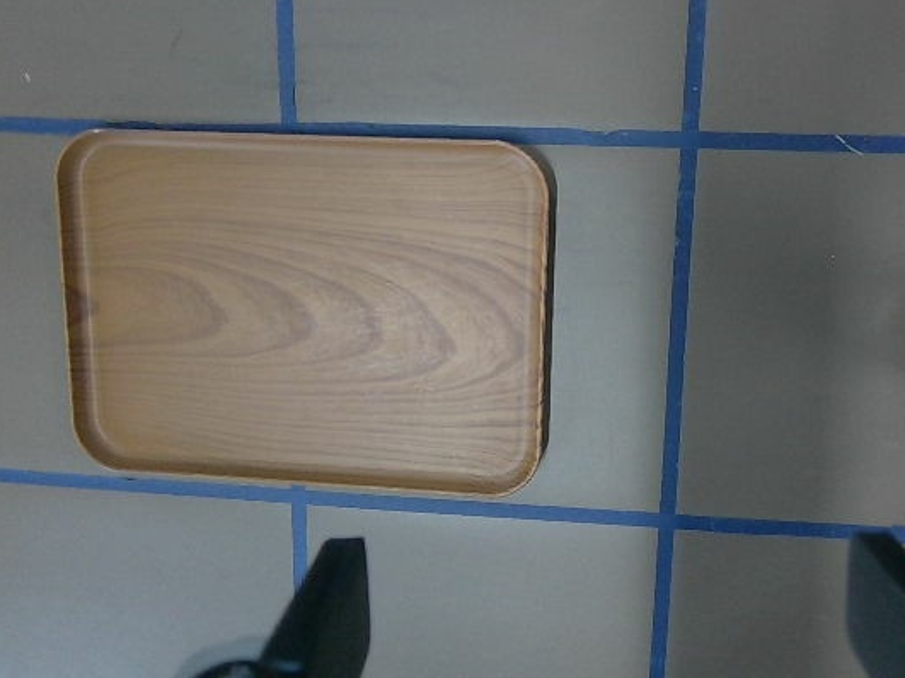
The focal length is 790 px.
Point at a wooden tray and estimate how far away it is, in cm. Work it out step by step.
Position in the image: (300, 307)
Opposite edges: (68, 304), (544, 319)
Size in the image = sqrt((544 - 68)^2 + (319 - 304)^2) = 476 px
Real size ≈ 31.0 cm
Depth = focal length * real size / size in the image = 790 * 31.0 / 476 = 51.4 cm
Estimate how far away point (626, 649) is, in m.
0.518
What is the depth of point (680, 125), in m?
0.459
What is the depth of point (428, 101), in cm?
47.0
